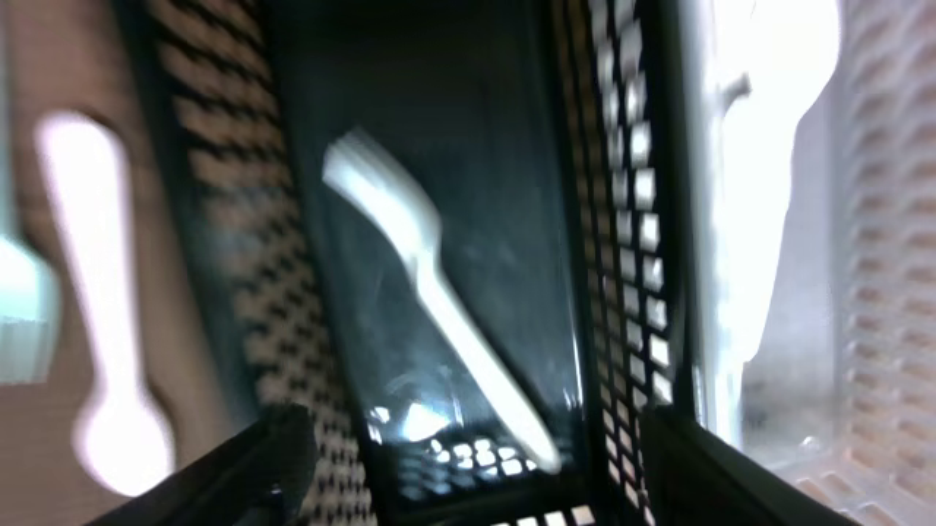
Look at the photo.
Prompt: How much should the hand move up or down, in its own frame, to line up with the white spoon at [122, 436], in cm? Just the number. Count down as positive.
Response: 8.0

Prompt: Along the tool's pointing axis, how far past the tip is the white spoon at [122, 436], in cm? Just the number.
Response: 7.4

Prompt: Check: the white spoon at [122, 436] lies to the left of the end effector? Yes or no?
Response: yes

